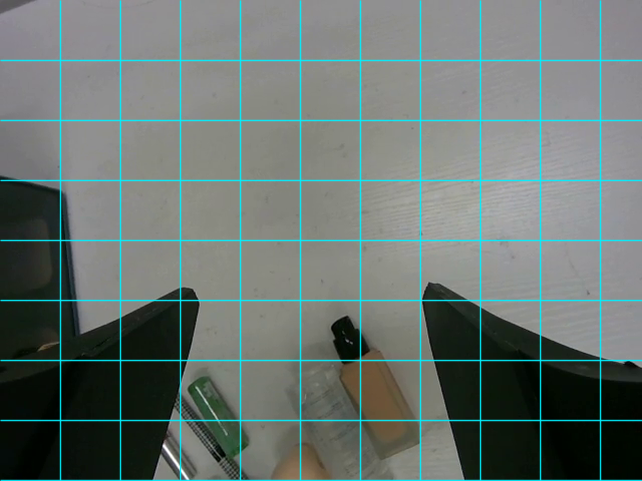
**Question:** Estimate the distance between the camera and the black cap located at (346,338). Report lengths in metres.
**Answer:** 0.294 m

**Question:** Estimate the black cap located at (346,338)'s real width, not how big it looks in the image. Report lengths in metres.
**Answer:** 0.022 m

